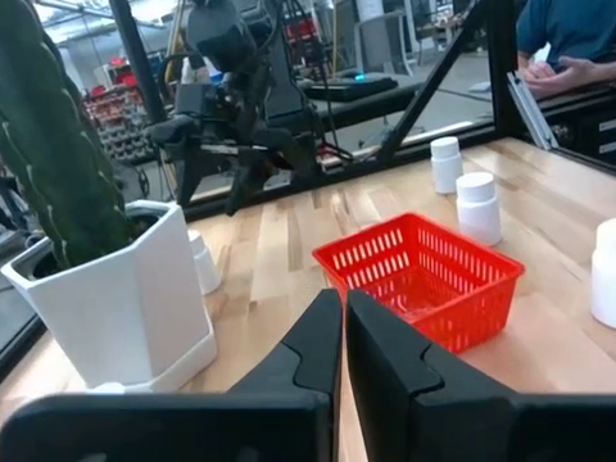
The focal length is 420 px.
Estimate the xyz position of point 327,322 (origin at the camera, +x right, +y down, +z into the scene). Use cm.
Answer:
(0.4, 1.8, 8.3)

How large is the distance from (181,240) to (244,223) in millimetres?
312

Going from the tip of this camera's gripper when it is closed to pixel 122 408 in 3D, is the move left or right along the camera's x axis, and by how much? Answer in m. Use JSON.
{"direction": "left", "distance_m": 0.025}

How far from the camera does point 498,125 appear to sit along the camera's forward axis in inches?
28.84

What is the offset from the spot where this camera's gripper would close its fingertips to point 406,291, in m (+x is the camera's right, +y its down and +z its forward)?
(0.083, 0.037, 0.283)

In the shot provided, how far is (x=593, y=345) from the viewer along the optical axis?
297mm

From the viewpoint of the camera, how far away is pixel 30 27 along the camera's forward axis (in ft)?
0.908

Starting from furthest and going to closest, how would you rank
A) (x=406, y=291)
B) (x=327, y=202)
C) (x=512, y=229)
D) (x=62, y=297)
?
(x=327, y=202), (x=512, y=229), (x=406, y=291), (x=62, y=297)

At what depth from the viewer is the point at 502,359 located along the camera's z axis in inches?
11.99

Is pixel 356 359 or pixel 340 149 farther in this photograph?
pixel 340 149

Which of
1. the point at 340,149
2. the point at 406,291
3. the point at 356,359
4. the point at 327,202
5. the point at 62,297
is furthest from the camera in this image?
the point at 340,149

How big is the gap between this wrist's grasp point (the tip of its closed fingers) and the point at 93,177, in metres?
0.270

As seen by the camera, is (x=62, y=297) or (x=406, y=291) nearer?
(x=62, y=297)

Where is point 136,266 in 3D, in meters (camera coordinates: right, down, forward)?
(-0.127, 0.026, 0.306)

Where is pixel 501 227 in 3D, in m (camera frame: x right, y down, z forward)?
(0.216, -0.004, 0.465)

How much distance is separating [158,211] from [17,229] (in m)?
3.891

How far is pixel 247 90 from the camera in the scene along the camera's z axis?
0.460 meters

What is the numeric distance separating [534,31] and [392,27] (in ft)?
7.513

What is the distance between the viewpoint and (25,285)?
28.5 centimetres

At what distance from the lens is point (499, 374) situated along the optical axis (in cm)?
29.4

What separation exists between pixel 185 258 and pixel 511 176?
18.05 inches

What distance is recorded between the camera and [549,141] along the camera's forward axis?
66.1 cm

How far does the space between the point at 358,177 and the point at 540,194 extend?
29.6cm

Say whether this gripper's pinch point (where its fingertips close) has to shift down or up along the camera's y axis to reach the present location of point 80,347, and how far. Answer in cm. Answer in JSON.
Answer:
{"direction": "down", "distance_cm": 6.8}

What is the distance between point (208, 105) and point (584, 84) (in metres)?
0.729

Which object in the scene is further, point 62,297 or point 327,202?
point 327,202

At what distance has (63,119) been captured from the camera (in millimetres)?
293
